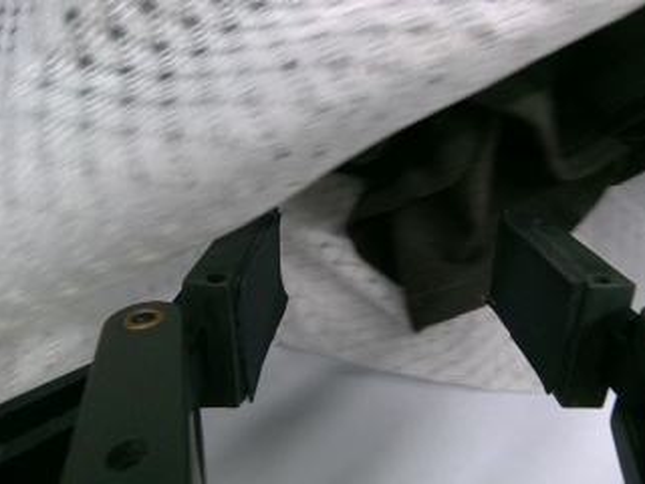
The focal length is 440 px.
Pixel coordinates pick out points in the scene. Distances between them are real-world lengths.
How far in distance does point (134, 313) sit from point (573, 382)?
2.98 inches

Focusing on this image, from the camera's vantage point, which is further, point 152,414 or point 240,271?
point 240,271

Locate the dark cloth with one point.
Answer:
[498,172]

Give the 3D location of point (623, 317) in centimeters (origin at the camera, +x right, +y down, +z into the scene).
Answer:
(5.1, 1.3, 7.0)

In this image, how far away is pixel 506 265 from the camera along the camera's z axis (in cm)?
9.6

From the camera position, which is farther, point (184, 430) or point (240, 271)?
point (240, 271)

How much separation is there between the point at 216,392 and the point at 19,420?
28 millimetres

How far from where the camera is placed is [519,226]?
0.305 feet

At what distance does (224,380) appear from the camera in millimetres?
77

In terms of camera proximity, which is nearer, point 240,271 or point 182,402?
point 182,402

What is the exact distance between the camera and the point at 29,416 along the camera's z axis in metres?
0.069

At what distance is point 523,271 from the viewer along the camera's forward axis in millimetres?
89

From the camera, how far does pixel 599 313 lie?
0.069m

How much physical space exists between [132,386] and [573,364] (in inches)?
2.73

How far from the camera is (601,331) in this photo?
0.070 meters

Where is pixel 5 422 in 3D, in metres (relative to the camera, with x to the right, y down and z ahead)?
(-0.046, 0.026, 0.067)

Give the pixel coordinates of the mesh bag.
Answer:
[186,130]

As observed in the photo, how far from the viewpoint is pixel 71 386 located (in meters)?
0.071

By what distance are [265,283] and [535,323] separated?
0.180 feet
